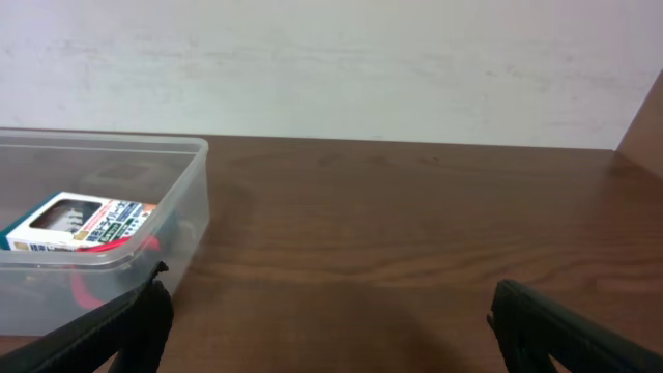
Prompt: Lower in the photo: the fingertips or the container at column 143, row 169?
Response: the fingertips

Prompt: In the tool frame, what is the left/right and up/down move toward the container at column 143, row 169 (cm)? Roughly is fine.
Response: left: 21 cm and down: 7 cm

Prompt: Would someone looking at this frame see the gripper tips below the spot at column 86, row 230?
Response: yes

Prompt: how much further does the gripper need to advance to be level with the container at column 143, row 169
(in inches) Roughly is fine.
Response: 11 in

